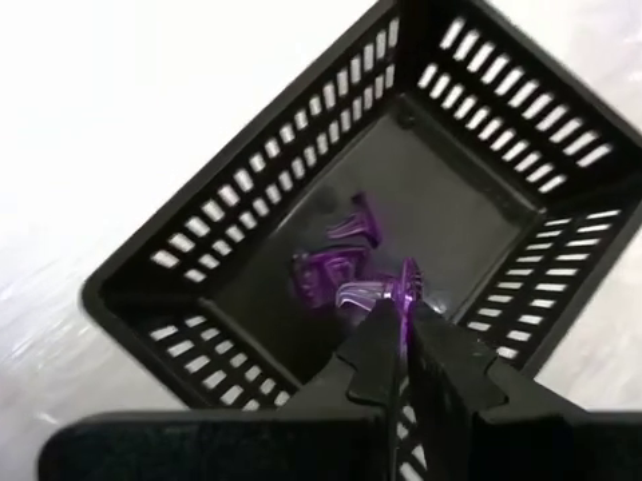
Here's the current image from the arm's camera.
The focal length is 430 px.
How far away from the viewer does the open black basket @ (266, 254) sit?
0.175 metres
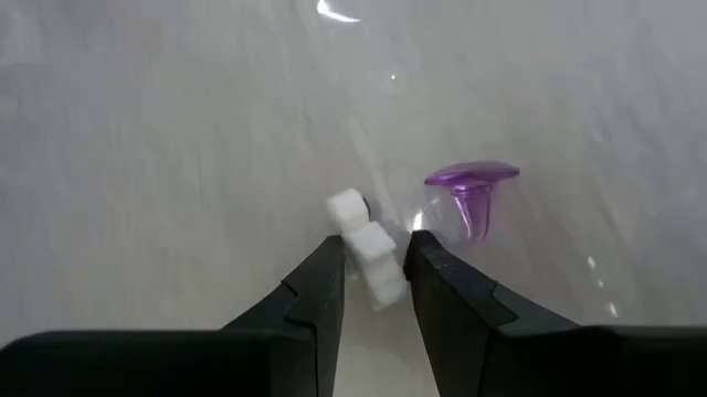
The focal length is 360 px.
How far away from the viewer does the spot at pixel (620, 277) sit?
0.079 metres
